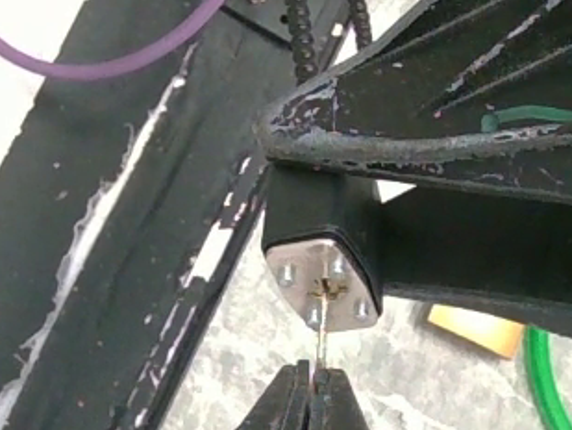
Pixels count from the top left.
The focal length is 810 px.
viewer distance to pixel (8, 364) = 399 millimetres
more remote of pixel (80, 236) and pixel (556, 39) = Pixel (80, 236)
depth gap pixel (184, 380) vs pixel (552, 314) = 266 millimetres
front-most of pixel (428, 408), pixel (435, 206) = Pixel (435, 206)
